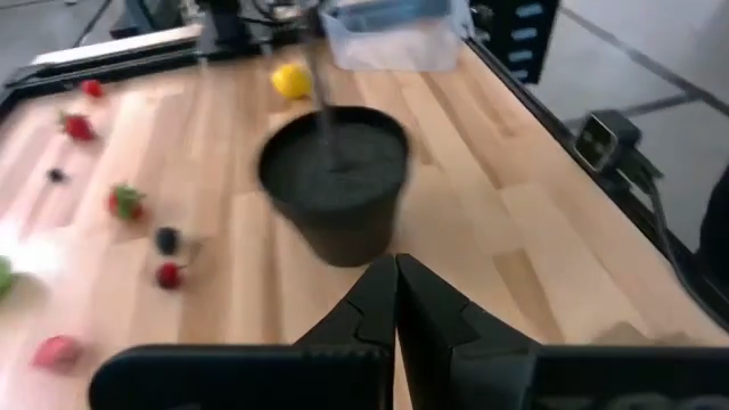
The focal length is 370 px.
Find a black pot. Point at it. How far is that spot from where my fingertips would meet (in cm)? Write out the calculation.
Where the fingertips would meet: pixel (401, 273), depth ≈ 11.0 cm
Black pot: pixel (335, 199), depth ≈ 25.6 cm
Ahead = object depth - fingertip depth = 25.6 - 11.0 = 14.6 cm
Right of the fingertips ≈ -3.2 cm
Down from the fingertips ≈ -2.5 cm
Total distance = √(ahead² + right² + down²) = √(14.6² + (-3.2)² + (-2.5)²) = 15.2 cm
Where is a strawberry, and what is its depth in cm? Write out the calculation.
Position in the image: (125, 197)
Edges: (119, 216), (133, 189)
Apparent span = √((133 - 119)² + (216 - 189)²) = 30 px
Physical span ≈ 3.1 cm
Distance from the camera = focal length × physical span / apparent span = 370 × 3.1 / 30 = 38.2 cm
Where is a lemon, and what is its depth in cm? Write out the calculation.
Position in the image: (289, 79)
Edges: (291, 64), (291, 98)
Apparent span = 98 - 64 = 34 px
Physical span ≈ 4.4 cm
Distance from the camera = focal length × physical span / apparent span = 370 × 4.4 / 34 = 47.9 cm
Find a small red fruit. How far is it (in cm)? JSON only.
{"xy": [168, 272], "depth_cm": 32.6}
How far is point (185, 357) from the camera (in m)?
0.034
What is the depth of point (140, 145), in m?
0.475
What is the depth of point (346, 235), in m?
0.271
